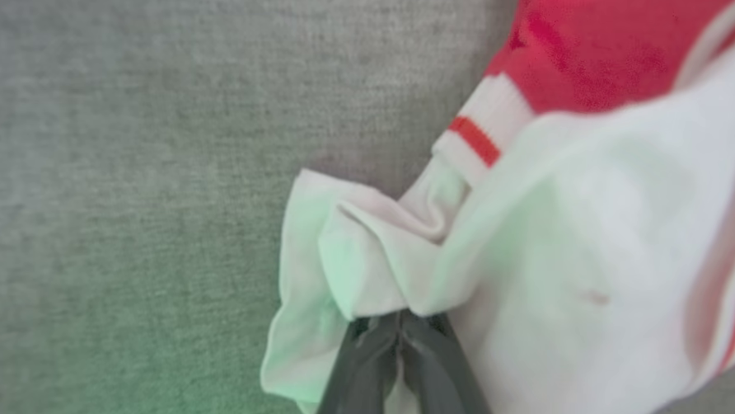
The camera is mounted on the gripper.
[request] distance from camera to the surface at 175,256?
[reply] 8.8 cm.
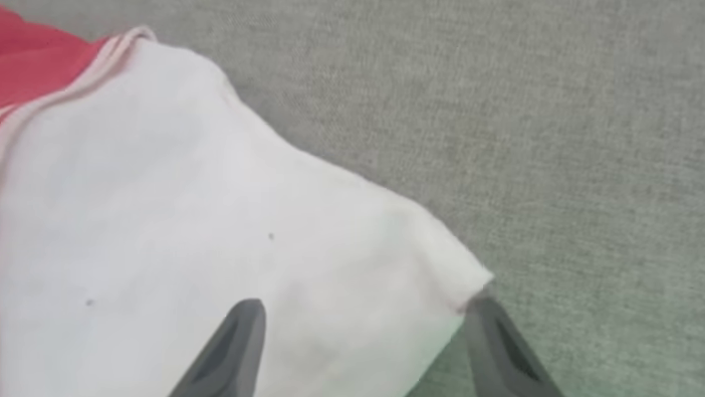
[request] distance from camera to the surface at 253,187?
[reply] 12.5 cm.
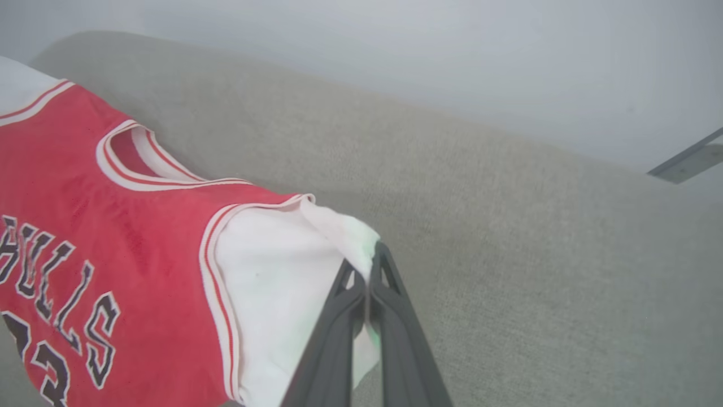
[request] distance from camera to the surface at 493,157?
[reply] 28.8 cm.
